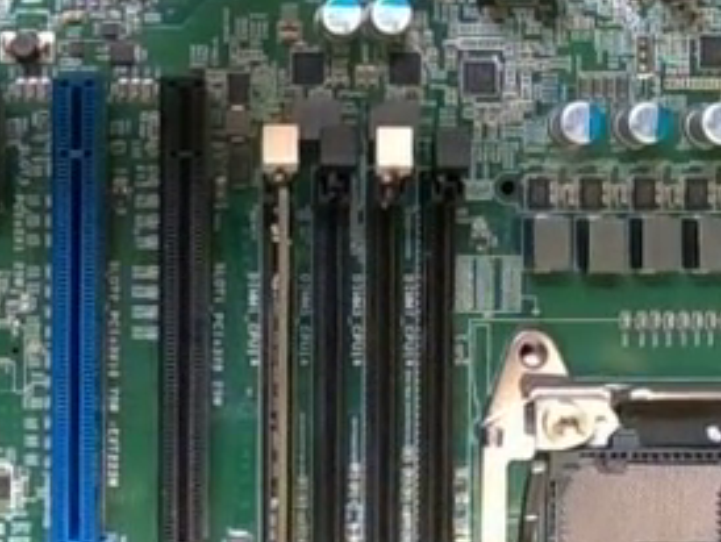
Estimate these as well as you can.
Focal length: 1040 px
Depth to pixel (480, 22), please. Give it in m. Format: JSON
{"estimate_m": 0.205}
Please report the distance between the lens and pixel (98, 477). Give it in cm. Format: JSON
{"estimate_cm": 19.9}
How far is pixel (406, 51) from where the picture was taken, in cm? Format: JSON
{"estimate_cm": 20.4}
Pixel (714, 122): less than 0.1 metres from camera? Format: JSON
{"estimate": false}
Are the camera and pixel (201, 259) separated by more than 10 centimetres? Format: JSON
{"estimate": true}
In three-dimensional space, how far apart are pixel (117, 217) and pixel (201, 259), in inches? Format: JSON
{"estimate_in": 0.7}
